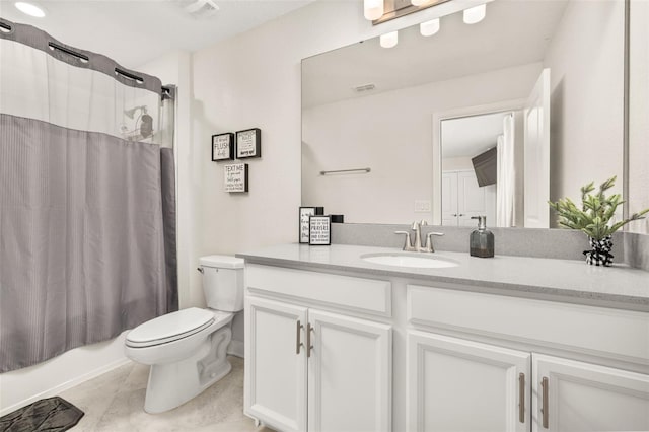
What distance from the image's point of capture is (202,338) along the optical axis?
1.65 metres

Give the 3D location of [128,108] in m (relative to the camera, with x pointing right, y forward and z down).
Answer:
(-1.35, 2.03, -0.74)

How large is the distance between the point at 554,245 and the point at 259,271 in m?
1.27

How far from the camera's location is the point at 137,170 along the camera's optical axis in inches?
80.7

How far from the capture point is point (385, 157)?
5.30ft

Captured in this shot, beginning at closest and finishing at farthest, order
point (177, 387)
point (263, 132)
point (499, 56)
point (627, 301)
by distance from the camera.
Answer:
point (627, 301), point (499, 56), point (177, 387), point (263, 132)

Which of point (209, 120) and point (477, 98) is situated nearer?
point (477, 98)

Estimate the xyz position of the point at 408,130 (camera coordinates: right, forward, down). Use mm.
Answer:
(442, 1561, -453)

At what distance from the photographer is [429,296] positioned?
969 millimetres

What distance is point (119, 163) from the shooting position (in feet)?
6.39

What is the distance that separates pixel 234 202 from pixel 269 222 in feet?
1.17

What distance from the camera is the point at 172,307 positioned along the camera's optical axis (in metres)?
2.28

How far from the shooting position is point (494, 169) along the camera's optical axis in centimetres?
136

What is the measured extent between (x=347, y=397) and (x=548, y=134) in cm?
136

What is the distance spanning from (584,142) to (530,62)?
1.37ft

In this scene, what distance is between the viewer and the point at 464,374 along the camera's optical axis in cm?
92

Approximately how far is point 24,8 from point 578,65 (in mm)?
2988

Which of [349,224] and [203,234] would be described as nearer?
[349,224]

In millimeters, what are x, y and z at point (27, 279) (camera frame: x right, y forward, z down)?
(-1567, 1560, 335)

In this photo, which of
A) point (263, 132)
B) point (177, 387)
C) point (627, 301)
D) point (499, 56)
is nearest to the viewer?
point (627, 301)

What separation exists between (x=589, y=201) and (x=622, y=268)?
0.25 m

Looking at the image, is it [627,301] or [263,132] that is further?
[263,132]

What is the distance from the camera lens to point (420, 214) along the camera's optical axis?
59.9 inches
